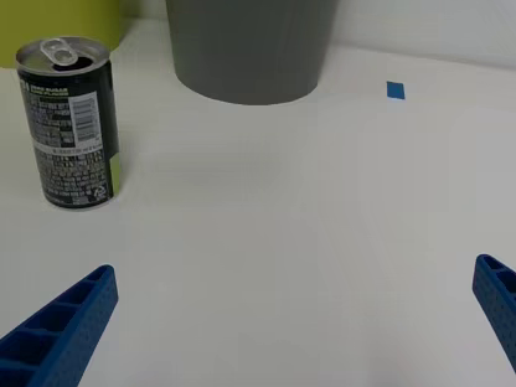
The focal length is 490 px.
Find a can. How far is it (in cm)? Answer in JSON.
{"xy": [68, 96], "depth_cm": 27.6}
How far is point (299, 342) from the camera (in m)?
0.260
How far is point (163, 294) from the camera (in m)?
0.276
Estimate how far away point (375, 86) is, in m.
0.534
